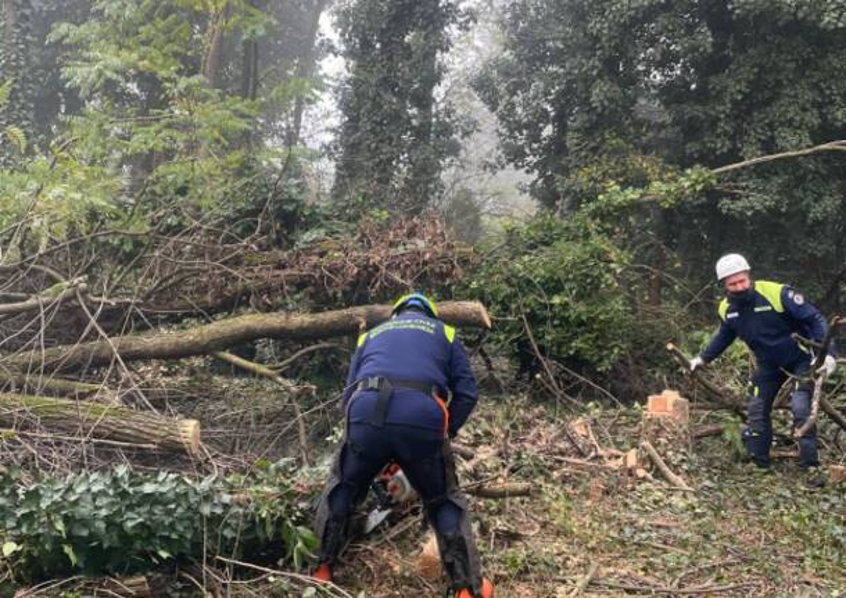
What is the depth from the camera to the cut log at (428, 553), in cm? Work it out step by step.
Opposite edges: (427, 533), (433, 580)
True size across the view: about 23.9 cm
Apparent size = sqrt((433 - 427)^2 + (580 - 533)^2) = 47 px
Focal length: about 730 px
Distance from the camera = focal length * true size / apparent size = 730 * 23.9 / 47 = 371.2 cm
